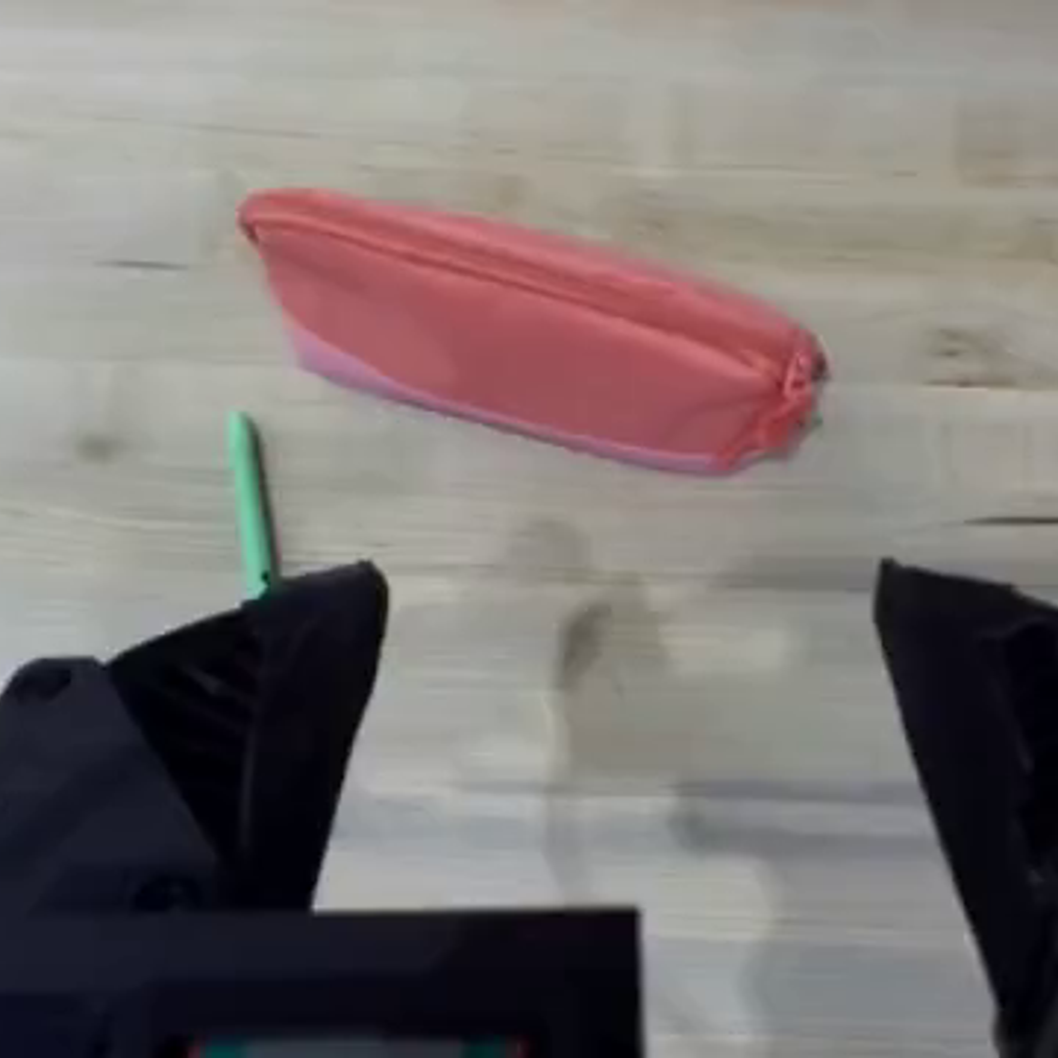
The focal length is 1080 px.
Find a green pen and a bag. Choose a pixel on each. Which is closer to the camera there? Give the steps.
Green pen: at (248, 504), depth ≈ 46.2 cm
Bag: at (524, 324), depth ≈ 39.1 cm
Compare the depths: 39.1 < 46.2
Closer to the camera: bag
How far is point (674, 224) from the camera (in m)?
0.481
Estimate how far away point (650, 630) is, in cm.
46.1
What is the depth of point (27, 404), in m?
0.476
